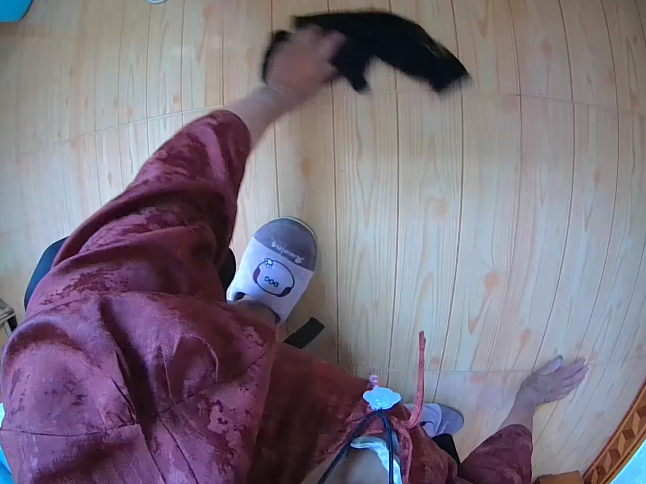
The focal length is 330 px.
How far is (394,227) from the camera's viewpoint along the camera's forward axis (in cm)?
51.3

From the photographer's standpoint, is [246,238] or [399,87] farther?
[246,238]

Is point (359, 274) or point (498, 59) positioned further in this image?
point (359, 274)

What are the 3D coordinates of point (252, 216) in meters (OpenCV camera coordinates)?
(-0.125, -0.045, 0.572)

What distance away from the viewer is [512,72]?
0.39 meters

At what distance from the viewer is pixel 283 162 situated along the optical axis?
0.53 m

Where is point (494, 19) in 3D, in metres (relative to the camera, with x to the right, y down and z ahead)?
(0.270, -0.338, 0.365)

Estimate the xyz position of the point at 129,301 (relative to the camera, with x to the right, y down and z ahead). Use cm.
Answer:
(-9.3, 3.0, 13.6)

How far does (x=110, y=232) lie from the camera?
195 mm

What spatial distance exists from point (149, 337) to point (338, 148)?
0.43 meters

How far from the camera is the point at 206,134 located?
0.990 ft

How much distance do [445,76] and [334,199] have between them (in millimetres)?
264

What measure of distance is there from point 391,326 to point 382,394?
0.34 meters

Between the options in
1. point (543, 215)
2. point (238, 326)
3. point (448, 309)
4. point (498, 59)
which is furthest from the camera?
point (448, 309)

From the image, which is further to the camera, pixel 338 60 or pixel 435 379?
pixel 435 379

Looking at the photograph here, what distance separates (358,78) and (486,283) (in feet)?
1.29

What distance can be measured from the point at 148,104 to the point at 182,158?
42.2 cm

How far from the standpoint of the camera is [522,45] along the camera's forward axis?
36.7cm

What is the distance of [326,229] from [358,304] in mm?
146

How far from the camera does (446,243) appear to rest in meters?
0.50

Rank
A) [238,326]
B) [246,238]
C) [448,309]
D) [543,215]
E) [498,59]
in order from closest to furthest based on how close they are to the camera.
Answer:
[238,326] → [498,59] → [543,215] → [448,309] → [246,238]

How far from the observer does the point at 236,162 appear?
337 mm

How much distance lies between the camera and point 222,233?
285mm
